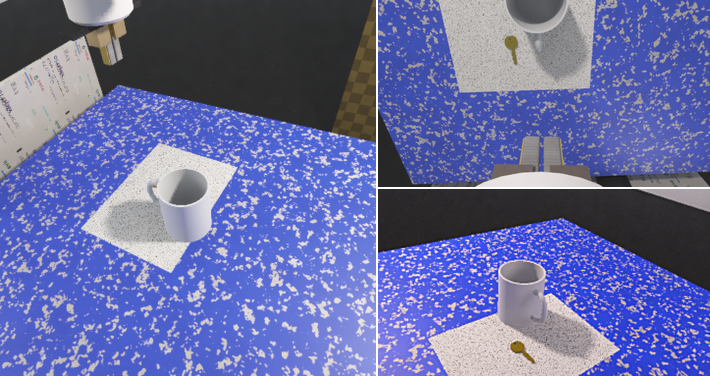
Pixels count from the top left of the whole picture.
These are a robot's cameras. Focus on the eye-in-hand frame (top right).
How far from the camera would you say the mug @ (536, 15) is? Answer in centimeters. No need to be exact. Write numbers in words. Thirty-seven centimetres.
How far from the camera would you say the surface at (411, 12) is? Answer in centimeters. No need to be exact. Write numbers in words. Thirty-seven centimetres.
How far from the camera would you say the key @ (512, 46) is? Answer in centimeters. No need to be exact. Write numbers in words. Forty centimetres.
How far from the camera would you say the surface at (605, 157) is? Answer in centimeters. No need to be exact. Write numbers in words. Fifty-two centimetres.
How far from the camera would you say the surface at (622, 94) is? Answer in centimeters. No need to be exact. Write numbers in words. Forty-five centimetres.
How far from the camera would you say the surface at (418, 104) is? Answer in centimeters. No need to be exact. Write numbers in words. Forty-five centimetres.
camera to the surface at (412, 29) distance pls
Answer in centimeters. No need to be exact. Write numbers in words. Thirty-eight centimetres.
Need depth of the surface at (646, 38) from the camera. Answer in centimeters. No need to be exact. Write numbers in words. Thirty-nine centimetres.
